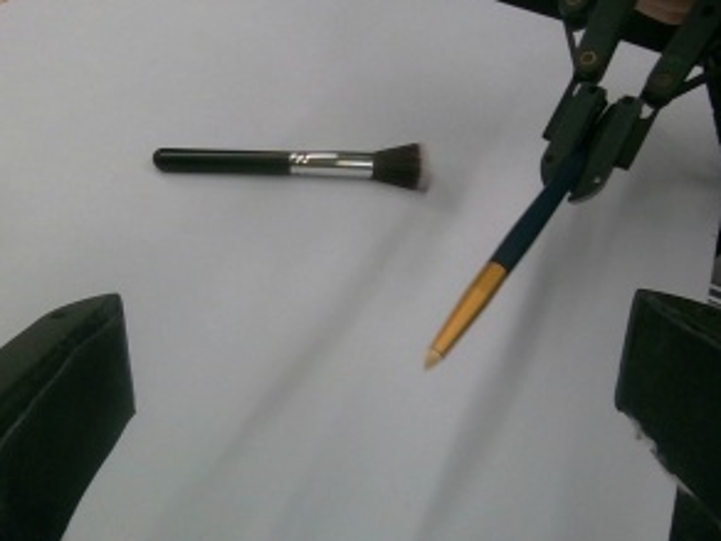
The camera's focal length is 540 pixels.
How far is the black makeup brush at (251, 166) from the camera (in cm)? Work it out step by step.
Physical span ≈ 14.4 cm
Edge pixels: (156, 166), (423, 166)
Apparent span = 423 - 156 = 267 px
Depth = focal length * physical span / apparent span = 540 * 14.4 / 267 = 29.1 cm
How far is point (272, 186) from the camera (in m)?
0.292
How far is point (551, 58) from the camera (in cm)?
41.7
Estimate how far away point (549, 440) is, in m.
0.213
